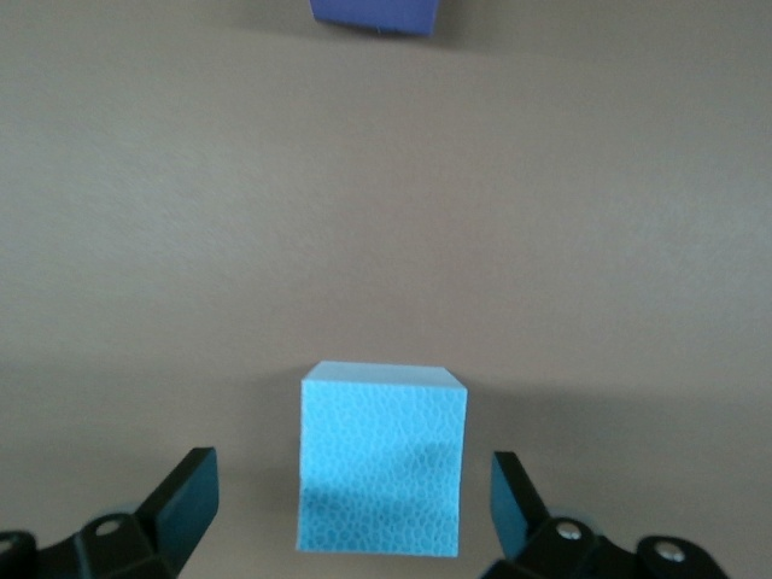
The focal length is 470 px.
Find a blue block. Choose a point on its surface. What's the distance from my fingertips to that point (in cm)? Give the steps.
Where the fingertips would meet: at (358, 461), depth ≈ 16.4 cm
Blue block: at (381, 434), depth ≈ 16.5 cm
Ahead = object depth − fingertip depth = 16.5 − 16.4 = 0.1 cm
Right of the fingertips ≈ 0.8 cm
Down from the fingertips ≈ -0.9 cm
Straight-line distance = √(ahead² + right² + down²) = √(0.1² + 0.8² + (-0.9)²) = 1.2 cm
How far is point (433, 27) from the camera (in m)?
0.232
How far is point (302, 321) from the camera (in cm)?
22.7
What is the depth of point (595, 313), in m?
0.233
